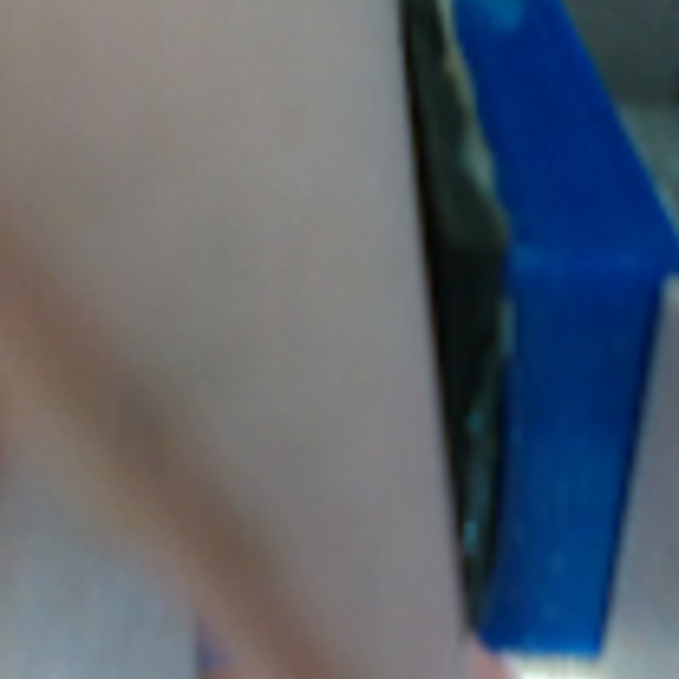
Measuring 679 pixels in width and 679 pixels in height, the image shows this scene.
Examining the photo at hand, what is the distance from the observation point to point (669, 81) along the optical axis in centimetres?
55.6

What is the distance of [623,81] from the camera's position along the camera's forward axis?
1.820 ft

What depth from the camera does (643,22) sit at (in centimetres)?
54.3

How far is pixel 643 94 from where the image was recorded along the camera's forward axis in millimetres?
558

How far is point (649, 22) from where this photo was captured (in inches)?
21.40

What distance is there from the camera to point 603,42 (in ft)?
1.792
